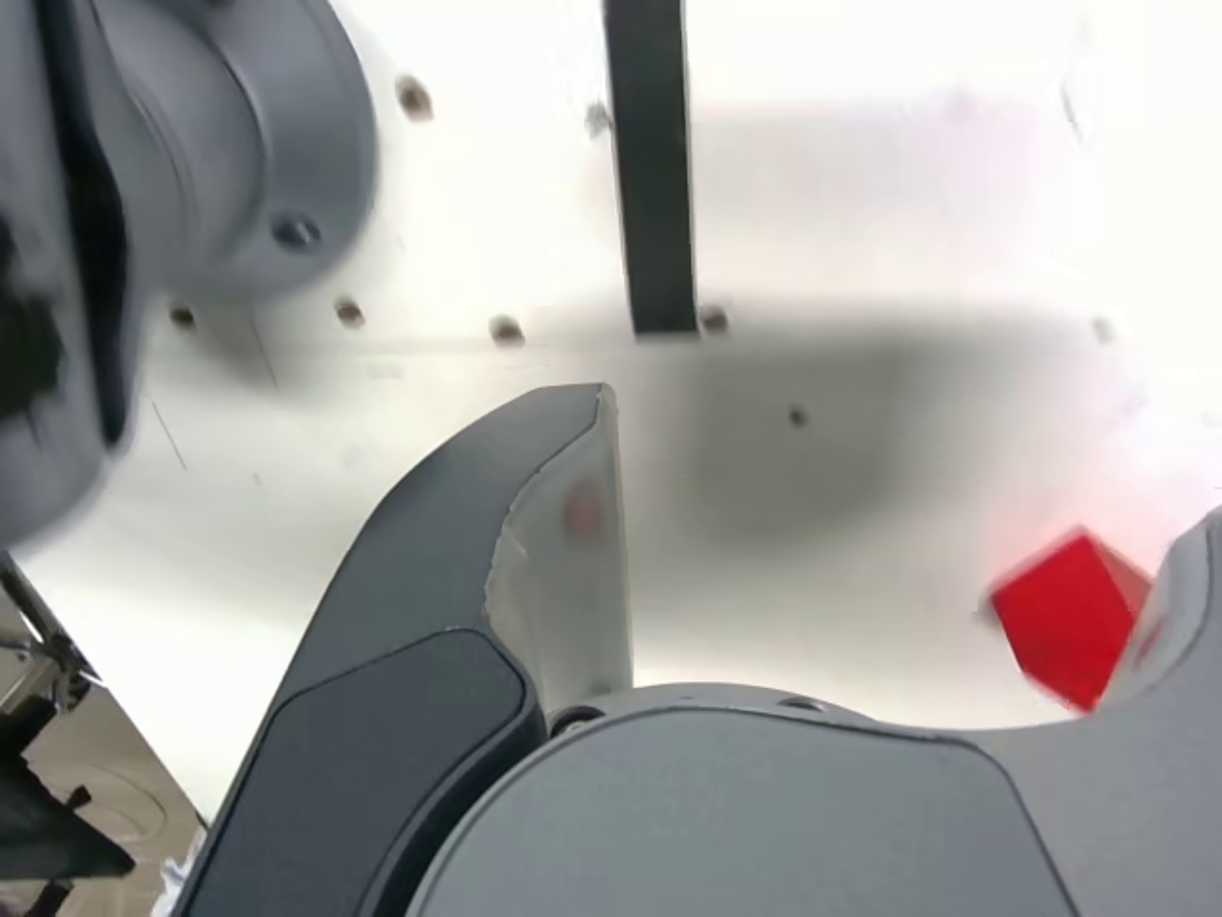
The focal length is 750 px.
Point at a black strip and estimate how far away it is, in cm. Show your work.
Position in the image: (646, 58)
Edge pixels: (618, 167), (689, 164)
Apparent size = √((689 - 618)² + (167 - 164)²) = 71 px
True size ≈ 1.9 cm
Depth = focal length × true size / apparent size = 750 × 1.9 / 71 = 20.1 cm
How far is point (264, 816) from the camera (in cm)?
6.1
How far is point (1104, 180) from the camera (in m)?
0.190
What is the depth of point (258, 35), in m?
0.176
